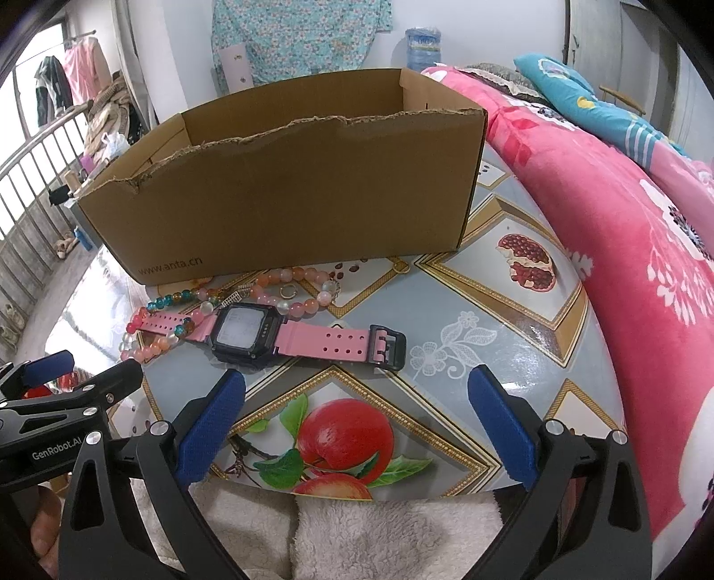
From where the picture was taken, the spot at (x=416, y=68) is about 1.458 m away.
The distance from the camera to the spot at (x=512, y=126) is 0.342 m.
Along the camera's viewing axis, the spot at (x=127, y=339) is 0.177 m out.
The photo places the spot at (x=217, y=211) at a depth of 0.154 m.
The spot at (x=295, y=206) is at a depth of 0.158 m.
